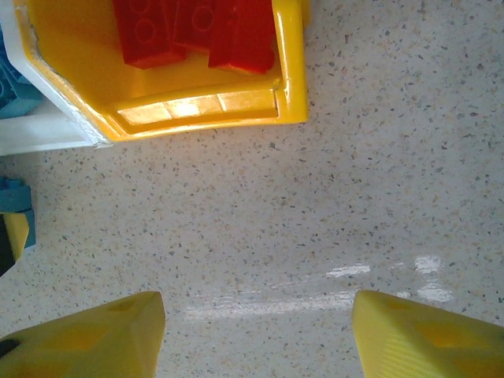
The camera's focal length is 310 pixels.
**What is the remaining forward travel for the fingers to reach the red lego located at (146, 21) in mm? Leave out the unit.**
132

**what depth is the yellow bin located at (71, 37) at
Answer in mm. Leave out the unit.**
153

**Say whether the arm needs to shift left or right to align with the yellow bin located at (71, 37).**
left

**How far do I need to slide sideways to line up with the red lego located at (146, 21) in mm? Leave out the unit. Positive means left.**
63

